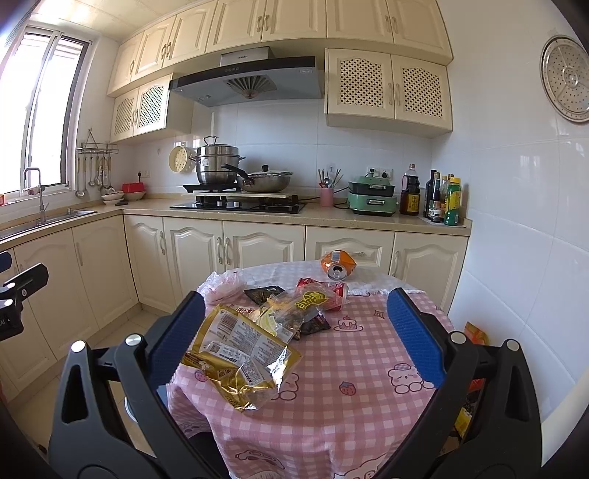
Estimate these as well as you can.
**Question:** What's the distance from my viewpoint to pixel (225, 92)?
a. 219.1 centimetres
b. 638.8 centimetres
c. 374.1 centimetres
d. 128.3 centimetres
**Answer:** d

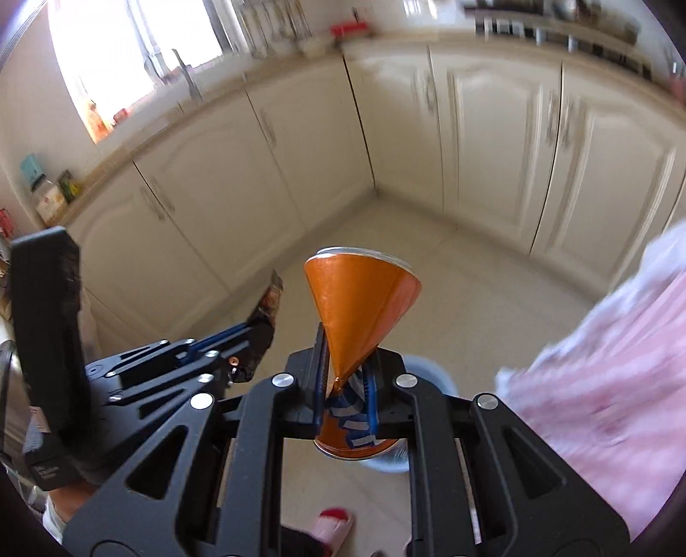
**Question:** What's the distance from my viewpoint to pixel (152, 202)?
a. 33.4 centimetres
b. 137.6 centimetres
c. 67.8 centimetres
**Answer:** c

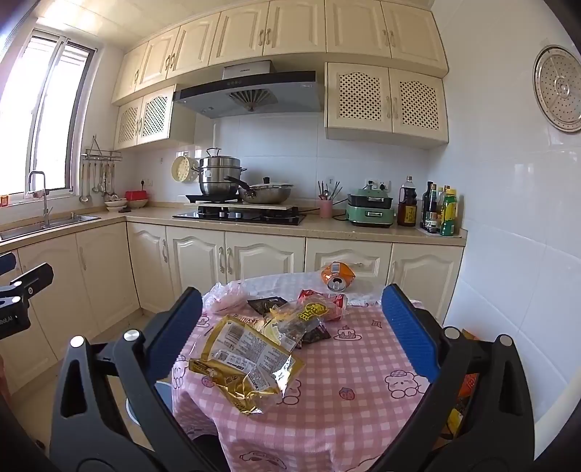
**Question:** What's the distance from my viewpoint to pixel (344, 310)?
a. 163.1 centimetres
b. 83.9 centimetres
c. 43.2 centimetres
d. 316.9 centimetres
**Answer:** c

